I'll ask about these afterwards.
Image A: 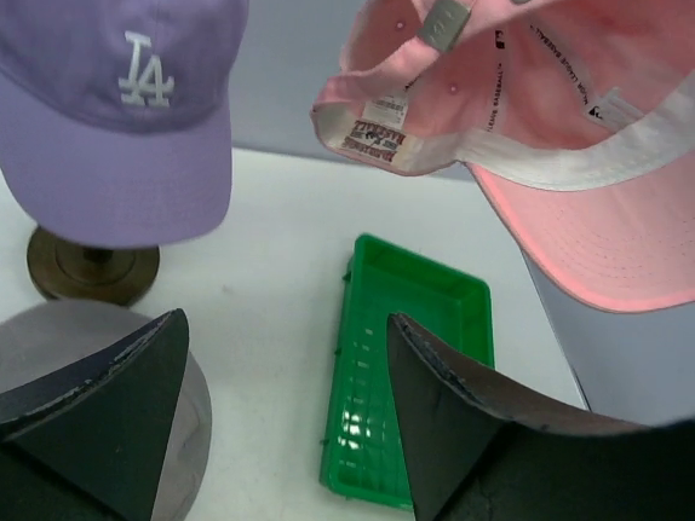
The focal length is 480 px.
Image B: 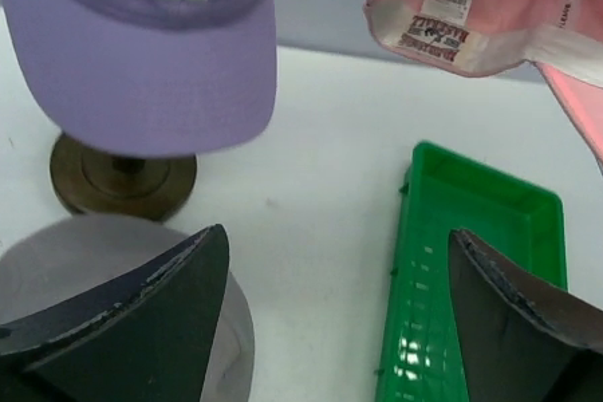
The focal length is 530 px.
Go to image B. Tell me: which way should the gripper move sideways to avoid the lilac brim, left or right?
right

